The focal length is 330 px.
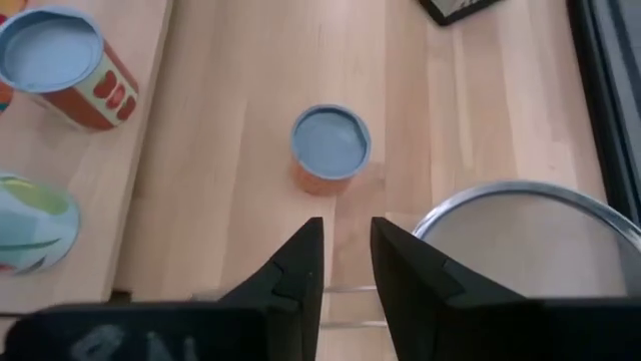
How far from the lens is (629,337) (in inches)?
1.31

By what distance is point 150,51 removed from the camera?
0.270m

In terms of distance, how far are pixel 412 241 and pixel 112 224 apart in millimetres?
225

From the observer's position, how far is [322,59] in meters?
0.343

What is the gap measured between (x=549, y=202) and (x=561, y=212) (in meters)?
0.011

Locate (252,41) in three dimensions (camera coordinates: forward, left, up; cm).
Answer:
(33.9, 7.0, 14.6)

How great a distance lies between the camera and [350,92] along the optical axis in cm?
33.5

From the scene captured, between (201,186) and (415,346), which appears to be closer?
(415,346)

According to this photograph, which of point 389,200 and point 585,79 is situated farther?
point 585,79

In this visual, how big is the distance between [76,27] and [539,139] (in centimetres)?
42.4

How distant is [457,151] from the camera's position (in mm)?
329

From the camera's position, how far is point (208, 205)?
284 mm

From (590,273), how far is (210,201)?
0.988 feet

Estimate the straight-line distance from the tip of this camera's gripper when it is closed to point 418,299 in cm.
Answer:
4.3

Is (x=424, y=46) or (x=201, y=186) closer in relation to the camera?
(x=201, y=186)

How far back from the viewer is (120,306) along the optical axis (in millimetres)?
33

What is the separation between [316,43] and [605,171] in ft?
1.103

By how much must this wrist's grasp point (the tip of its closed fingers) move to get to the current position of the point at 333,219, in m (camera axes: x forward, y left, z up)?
(0.185, -0.002, -0.016)

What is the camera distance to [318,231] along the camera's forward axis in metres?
0.092

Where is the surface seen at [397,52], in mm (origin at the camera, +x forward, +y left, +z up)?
(357, -86, 141)

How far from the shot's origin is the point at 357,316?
271 millimetres

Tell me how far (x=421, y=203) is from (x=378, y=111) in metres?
0.102

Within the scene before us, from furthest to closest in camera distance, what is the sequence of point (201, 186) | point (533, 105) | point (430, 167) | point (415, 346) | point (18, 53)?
point (533, 105) > point (430, 167) > point (201, 186) > point (18, 53) > point (415, 346)

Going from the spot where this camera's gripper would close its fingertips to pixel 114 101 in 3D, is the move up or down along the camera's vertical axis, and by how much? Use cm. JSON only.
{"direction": "up", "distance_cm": 7.5}

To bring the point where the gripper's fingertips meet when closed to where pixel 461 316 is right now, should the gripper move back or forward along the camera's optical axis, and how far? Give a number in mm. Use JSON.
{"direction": "back", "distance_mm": 57}

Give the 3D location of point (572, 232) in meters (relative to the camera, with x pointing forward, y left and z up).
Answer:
(0.236, -0.187, -0.038)

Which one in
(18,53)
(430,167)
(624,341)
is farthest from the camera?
(430,167)
